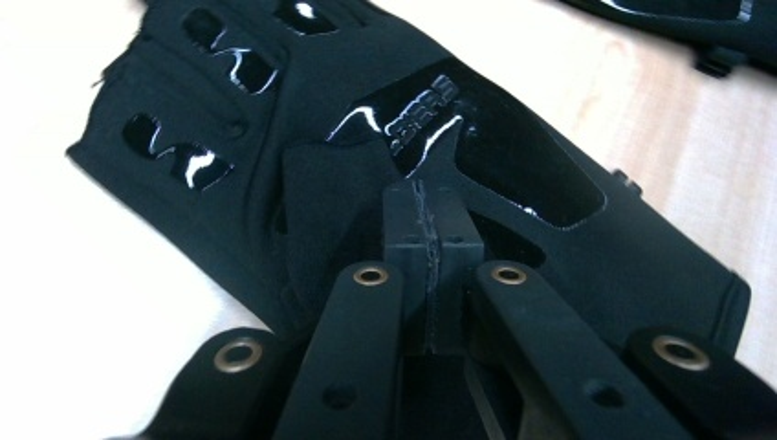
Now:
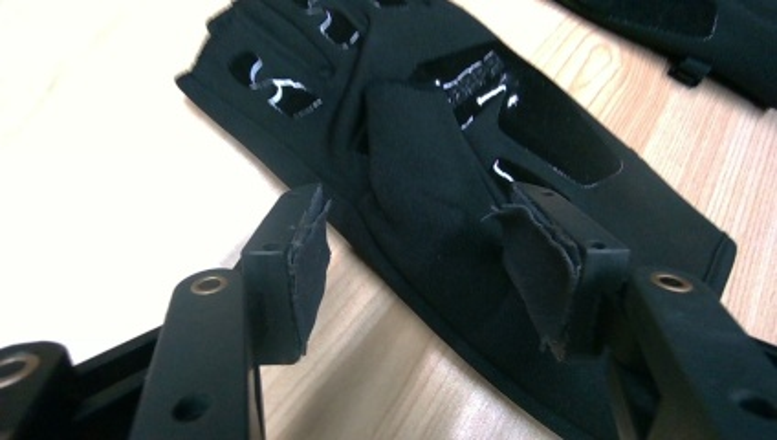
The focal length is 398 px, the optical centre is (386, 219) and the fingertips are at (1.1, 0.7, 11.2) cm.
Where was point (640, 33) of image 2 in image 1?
[655, 24]
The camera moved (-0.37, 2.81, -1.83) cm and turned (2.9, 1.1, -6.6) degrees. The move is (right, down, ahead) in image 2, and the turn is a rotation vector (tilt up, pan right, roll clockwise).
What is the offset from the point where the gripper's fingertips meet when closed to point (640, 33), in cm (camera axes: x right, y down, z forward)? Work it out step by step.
Same point in image 1: (655, 24)
Lens distortion: small
Corrected for the turn = (655, 24) rotated by (-2.9, -1.1, 6.6) degrees = (657, 81)
Parallax in y = 81 - 33 = 48 px
Pixels from centre = 81 - 219 = -138 px
Depth = (focal length * move down - pixels from centre * move ahead) / parallax = (398 * 2.81 - (-138) * (-1.83)) / 48 = (1118.38 - 252.54) / 48 = 865.84 / 48 = 18.0 cm
Right of the camera: about 11.6 cm
Down from the camera: about -8.5 cm
Offset = (right, down, depth) - fingertips = (11.6, -8.5, 18.0) - (1.1, 0.7, 11.2) = (10.5, -9.2, 6.8) cm
Between the fingers? no
